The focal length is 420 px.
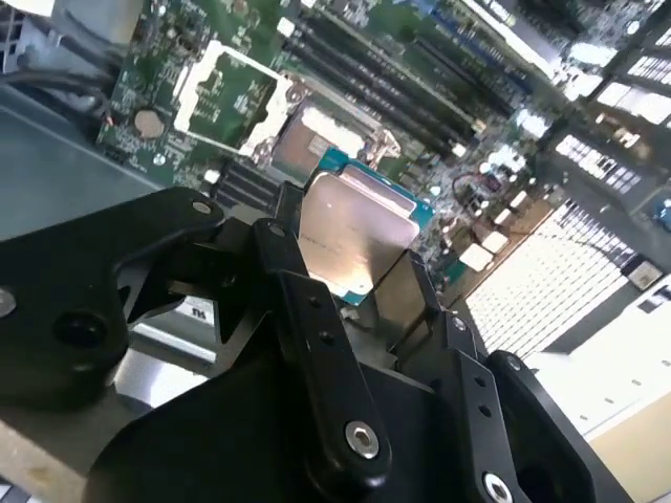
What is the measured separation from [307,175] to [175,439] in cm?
27.7

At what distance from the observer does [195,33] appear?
26.8 centimetres

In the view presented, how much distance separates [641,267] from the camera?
216 mm

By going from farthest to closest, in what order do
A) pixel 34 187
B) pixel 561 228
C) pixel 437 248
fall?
pixel 437 248
pixel 561 228
pixel 34 187

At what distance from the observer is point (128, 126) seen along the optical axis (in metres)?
0.300

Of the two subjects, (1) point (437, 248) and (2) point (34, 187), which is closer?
(2) point (34, 187)

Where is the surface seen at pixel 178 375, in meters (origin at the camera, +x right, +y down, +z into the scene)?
(-0.086, 0.069, 0.227)

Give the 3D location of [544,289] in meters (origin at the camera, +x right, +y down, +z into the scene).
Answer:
(0.141, 0.026, 0.277)

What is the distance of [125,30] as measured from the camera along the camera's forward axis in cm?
28.1

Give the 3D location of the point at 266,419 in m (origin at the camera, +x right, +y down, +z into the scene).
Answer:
(-0.011, 0.027, 0.067)

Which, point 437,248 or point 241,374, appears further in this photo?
point 437,248

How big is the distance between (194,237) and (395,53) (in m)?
0.235

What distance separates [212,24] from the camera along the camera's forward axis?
267mm

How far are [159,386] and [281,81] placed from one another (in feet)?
0.671

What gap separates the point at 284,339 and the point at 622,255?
0.236m

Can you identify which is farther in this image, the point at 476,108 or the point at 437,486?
the point at 476,108

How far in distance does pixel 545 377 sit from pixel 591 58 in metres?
0.218

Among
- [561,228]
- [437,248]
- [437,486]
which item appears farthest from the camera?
[437,248]

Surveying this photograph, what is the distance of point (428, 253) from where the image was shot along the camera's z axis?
0.363m

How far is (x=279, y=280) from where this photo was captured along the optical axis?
88mm

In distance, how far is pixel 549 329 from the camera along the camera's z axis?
0.844 feet

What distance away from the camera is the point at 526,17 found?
0.268 meters

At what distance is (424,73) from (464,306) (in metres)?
0.183
